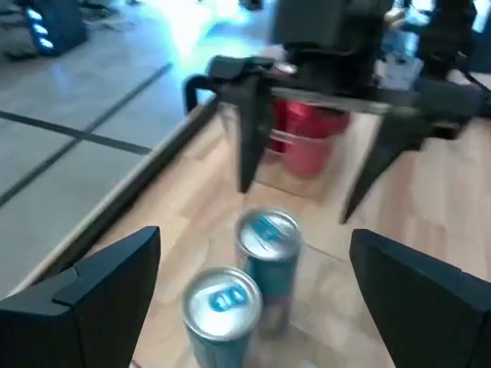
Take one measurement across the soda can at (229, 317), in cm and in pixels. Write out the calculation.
Physical span ≈ 4.8 cm
Opposite edges: (184, 317), (259, 317)
Apparent span = 259 - 184 = 75 px
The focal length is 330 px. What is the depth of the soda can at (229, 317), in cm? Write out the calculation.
Depth = focal length × physical span / apparent span = 330 × 4.8 / 75 = 21.1 cm
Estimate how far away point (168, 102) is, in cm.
241.2
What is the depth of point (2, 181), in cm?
188.0
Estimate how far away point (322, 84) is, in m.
0.231
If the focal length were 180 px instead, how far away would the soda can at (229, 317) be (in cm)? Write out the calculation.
Depth = focal length × physical span / apparent span = 180 × 4.8 / 75 = 11.5 cm
